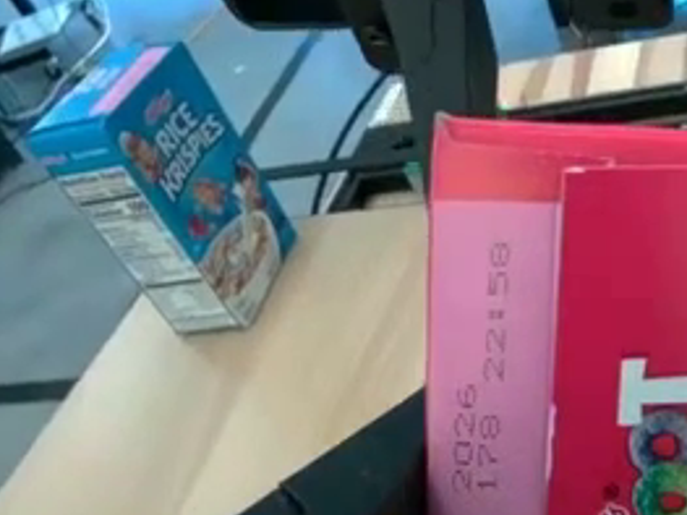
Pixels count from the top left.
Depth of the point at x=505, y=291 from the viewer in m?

0.081

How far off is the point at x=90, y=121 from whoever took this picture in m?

0.402

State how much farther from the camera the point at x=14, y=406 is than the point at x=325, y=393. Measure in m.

2.376

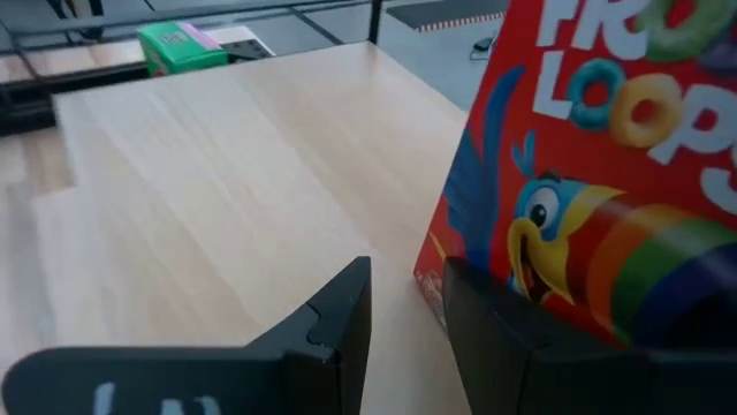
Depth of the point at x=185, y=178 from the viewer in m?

0.160

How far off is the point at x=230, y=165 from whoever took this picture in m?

0.169

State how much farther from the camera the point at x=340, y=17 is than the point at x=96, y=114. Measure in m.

2.688

